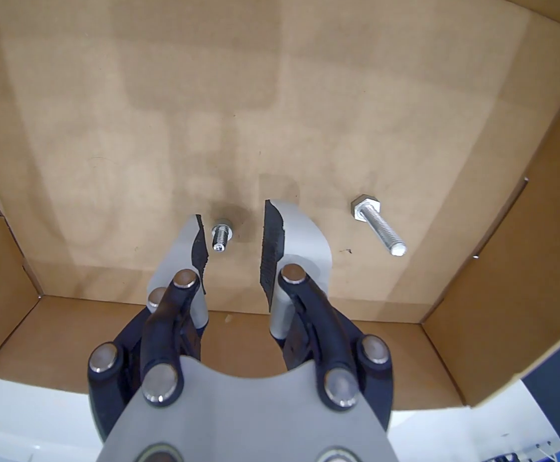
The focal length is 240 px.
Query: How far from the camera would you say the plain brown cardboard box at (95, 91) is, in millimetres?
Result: 93 mm.
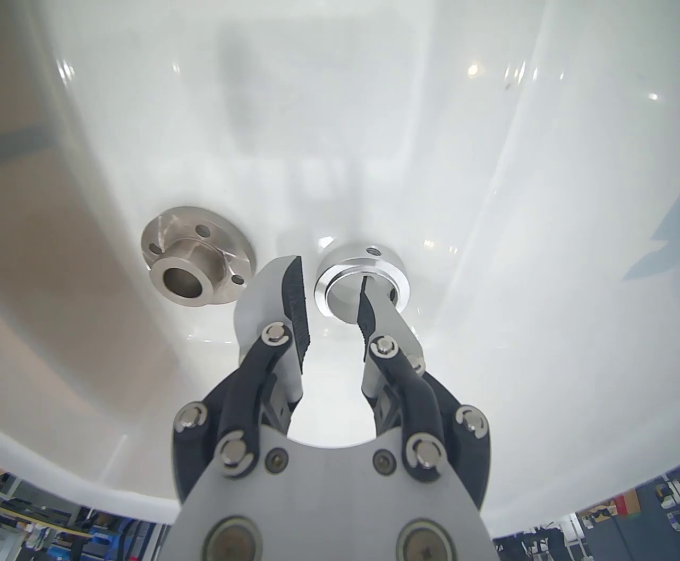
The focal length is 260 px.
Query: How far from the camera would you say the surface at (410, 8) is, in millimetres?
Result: 73 mm.
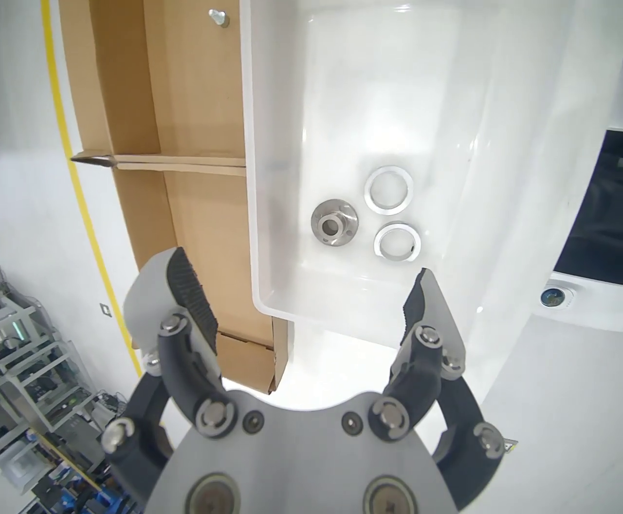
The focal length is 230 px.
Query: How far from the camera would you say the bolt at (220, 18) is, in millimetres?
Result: 226 mm.
